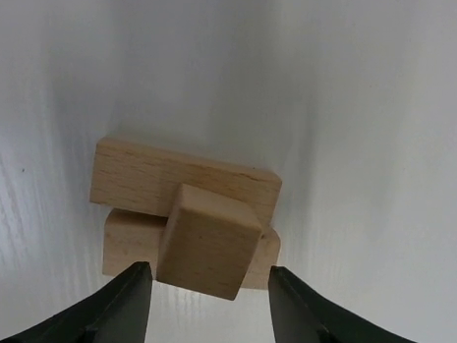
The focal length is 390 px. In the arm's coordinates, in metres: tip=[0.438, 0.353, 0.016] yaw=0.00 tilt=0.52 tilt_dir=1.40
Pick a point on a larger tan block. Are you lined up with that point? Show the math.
Larger tan block: at (211, 235)
Spot straight below the gripper: (206, 276)
Error right in the image ≈ 0.001 m
Error up in the image ≈ 0.021 m
Image right, in the arm's axes = (cos(yaw), sin(yaw)) = (cos(0.00), sin(0.00)) = (1.000, 0.000)
Image up, in the arm's axes = (-sin(yaw), cos(yaw)) = (0.000, 1.000)
Move = error right · image right + error up · image up = 0.001 · (1.000, 0.000) + 0.021 · (0.000, 1.000) = (0.001, 0.021) m
Target = tip + move = (0.438, 0.353) + (0.001, 0.021) = (0.439, 0.374) m
Distance to move = √(0.001² + 0.021²) = 0.021 m
Lined up (within 0.02 m)? 0.021 ≥ 0.02, so no
